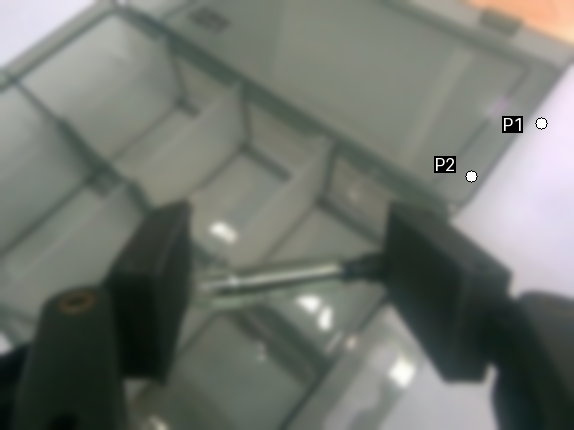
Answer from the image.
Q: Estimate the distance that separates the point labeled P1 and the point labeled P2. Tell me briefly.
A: Best guess: 56 mm.
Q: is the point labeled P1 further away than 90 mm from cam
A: Yes
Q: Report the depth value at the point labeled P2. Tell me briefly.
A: Somewhere near 184 mm.
